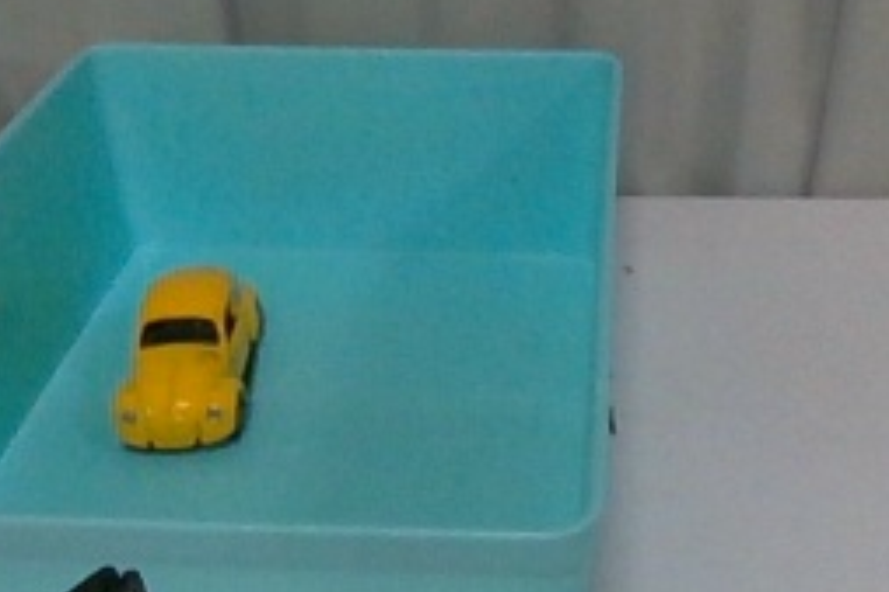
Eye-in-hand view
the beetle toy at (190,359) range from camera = 52.2cm.
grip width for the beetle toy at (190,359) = 4.3cm.
